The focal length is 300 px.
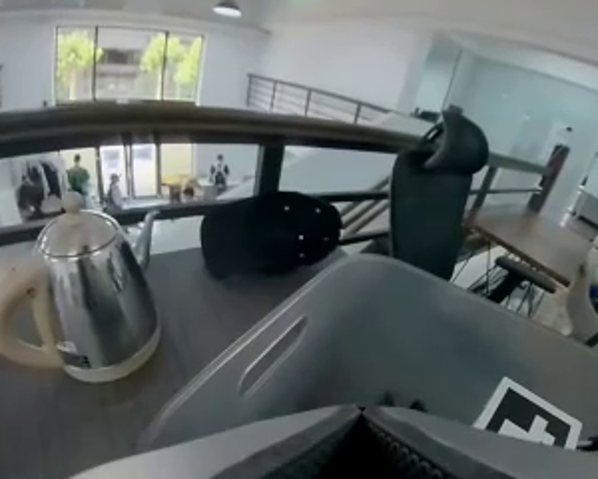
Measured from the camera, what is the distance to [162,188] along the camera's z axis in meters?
7.082

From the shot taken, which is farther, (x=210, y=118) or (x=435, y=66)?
(x=435, y=66)

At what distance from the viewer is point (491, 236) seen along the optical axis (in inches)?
43.96

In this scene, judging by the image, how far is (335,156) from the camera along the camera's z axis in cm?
231.4

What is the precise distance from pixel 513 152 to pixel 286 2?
5.079m

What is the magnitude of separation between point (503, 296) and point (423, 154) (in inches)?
25.89

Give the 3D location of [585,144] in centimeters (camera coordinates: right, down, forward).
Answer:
(401.5, -146.4, 305.0)

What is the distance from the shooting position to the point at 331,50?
4665mm

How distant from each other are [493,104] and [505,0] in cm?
202.3

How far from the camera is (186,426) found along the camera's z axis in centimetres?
12.7

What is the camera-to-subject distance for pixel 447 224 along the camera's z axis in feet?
2.970

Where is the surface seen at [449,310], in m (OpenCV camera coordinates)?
(0.130, 0.062, 0.235)

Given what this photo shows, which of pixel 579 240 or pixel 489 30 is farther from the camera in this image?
pixel 489 30

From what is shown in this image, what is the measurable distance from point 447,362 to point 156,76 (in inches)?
291.71

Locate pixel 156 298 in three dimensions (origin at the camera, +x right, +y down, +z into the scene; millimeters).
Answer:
(-244, 97, 495)

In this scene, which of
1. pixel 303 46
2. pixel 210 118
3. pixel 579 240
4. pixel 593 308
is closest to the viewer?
pixel 210 118

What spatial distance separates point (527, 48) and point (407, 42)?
165.4 cm

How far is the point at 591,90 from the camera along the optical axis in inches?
111.22

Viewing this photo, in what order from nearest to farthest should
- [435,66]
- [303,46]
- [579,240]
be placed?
[579,240], [435,66], [303,46]

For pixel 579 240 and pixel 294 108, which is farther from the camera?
pixel 294 108

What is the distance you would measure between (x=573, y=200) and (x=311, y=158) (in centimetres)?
404.8

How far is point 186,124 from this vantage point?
582 mm

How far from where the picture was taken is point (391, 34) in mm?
3726
